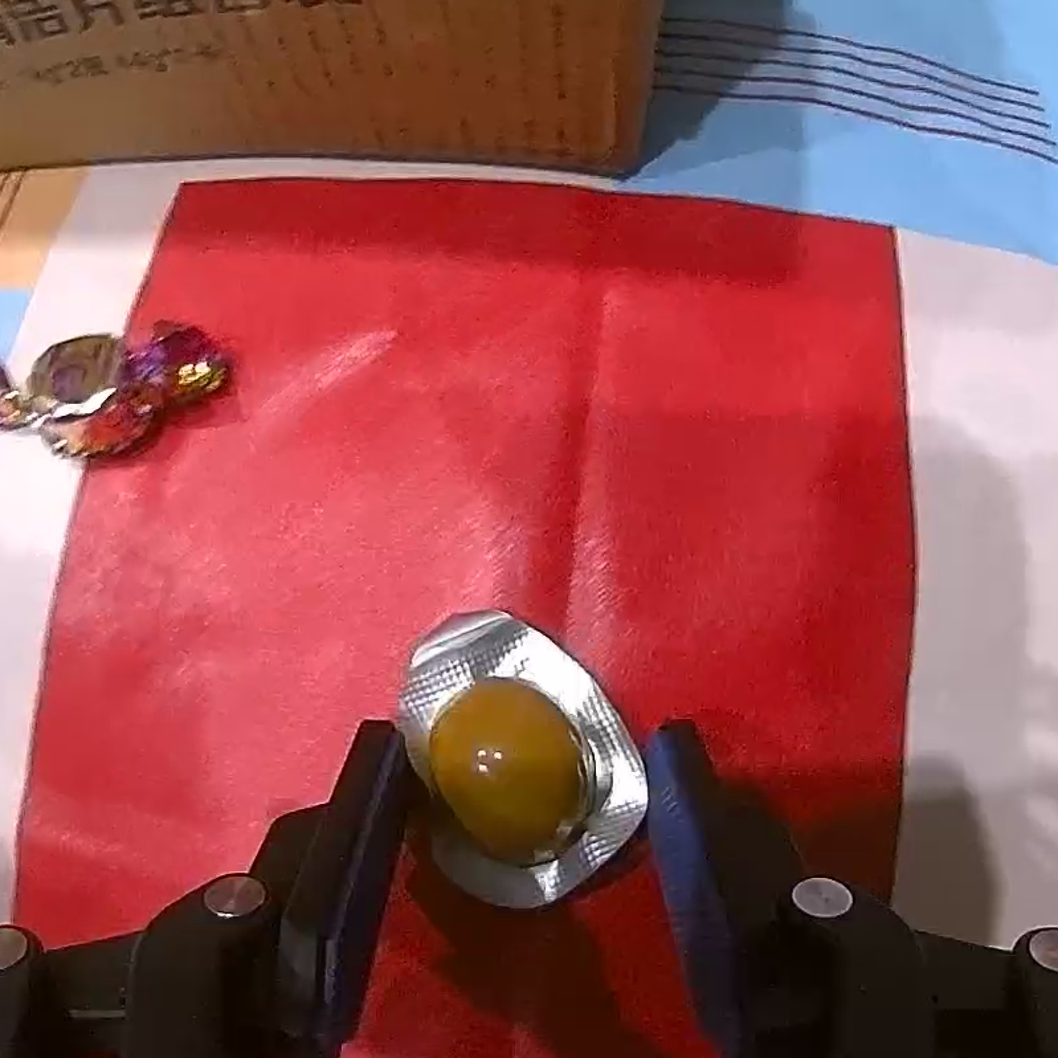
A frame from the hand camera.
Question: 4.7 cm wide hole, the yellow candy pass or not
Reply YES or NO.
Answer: YES

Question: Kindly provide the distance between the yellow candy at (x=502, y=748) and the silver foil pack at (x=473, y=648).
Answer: Roughly 1.9 cm

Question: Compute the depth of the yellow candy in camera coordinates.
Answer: Roughly 11.2 cm

